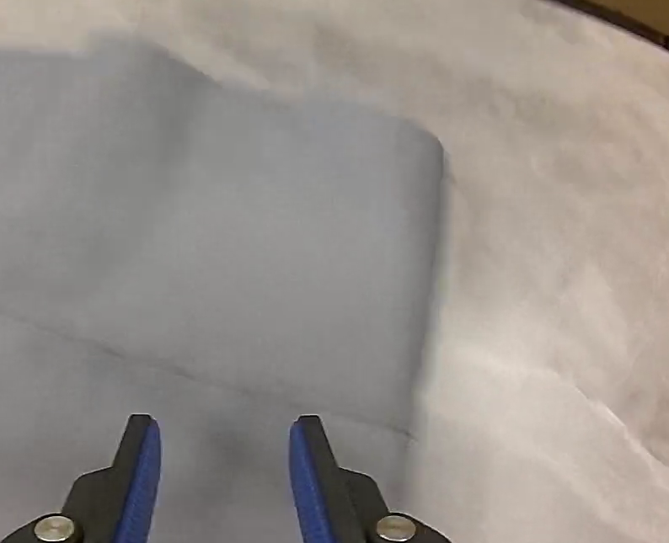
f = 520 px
depth reading for the single blue-grey garment at pixel x=19, y=247 (cm) = 23
distance from camera to the surface at x=281, y=382 (cm) = 21
line length the single blue-grey garment at pixel x=19, y=247 to the surface at x=281, y=382 (cm) = 15
farthest of the surface at x=446, y=90 and the surface at x=602, y=354 = surface at x=446, y=90
depth to the surface at x=388, y=15 (cm) = 48
nearer to lens (the surface at x=216, y=62 / the surface at x=28, y=105) = surface at x=28, y=105
the surface at x=32, y=210 z distance from camera (cm) = 24
